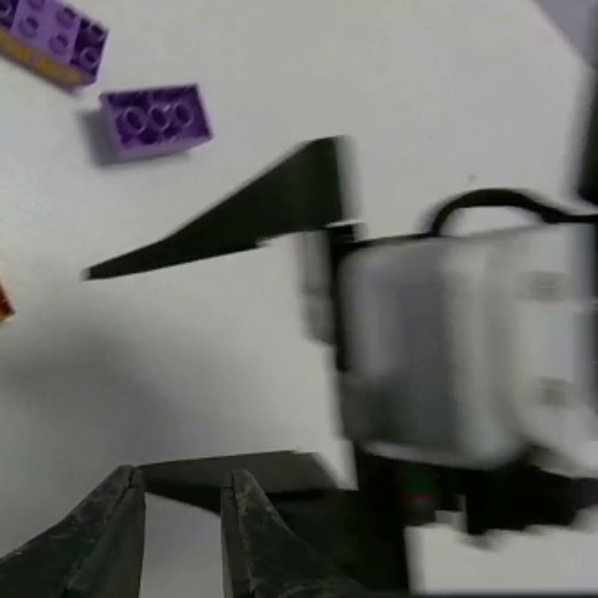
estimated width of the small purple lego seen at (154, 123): 3.6 cm
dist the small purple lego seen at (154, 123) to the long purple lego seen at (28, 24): 7.7 cm
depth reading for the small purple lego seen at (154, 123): 38.2 cm
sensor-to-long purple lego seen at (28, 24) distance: 34.7 cm
